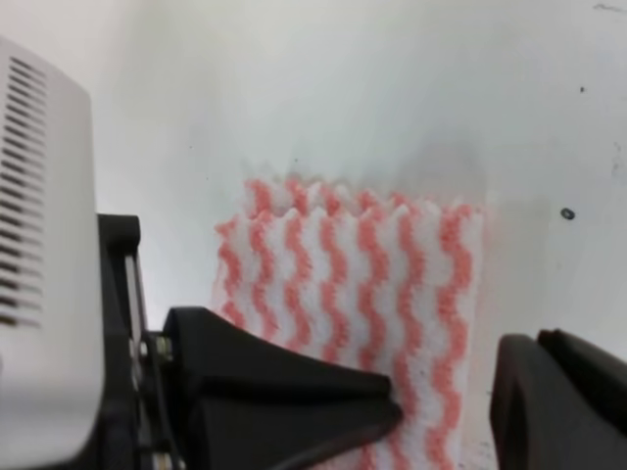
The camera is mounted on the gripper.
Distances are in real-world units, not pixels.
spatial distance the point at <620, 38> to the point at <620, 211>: 5.3cm
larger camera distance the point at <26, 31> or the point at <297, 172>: the point at <26, 31>
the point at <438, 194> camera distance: 21.3cm
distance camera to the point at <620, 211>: 18.8cm
